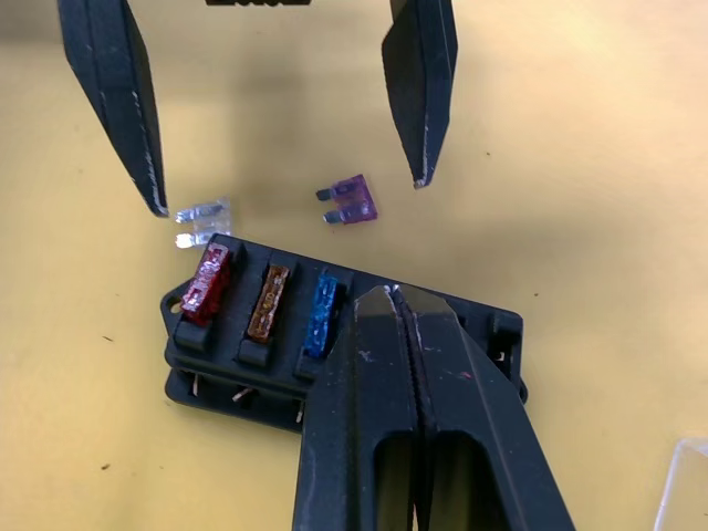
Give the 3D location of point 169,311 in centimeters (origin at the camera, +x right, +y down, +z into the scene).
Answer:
(-5.4, 1.5, 12.8)

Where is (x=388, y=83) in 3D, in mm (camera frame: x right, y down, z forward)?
(10, -56, 140)

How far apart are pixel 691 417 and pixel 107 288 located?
187mm

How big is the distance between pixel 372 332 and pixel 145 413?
0.084 m

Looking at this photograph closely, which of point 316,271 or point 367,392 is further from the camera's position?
point 316,271

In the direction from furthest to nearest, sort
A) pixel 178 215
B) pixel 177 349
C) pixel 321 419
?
pixel 178 215 → pixel 177 349 → pixel 321 419

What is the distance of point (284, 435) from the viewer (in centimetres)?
12.4

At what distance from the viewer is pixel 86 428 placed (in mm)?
117

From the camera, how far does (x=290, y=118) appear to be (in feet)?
0.567

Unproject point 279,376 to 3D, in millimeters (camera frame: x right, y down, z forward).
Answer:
(-19, 29, 110)

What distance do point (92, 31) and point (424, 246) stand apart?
4.40 inches

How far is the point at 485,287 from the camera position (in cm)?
15.1

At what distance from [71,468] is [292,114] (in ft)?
0.445

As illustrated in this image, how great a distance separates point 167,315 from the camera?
0.127 metres

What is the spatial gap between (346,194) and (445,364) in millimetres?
102

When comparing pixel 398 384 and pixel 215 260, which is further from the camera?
pixel 215 260

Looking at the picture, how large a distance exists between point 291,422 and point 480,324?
5.9 cm

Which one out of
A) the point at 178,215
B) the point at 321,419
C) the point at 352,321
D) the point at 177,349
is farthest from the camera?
the point at 178,215

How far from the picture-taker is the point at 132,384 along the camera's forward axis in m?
0.125

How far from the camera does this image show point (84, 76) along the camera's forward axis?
10.1 cm

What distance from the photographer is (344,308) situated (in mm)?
121

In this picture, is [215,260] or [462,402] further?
[215,260]

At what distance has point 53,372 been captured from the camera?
0.402ft
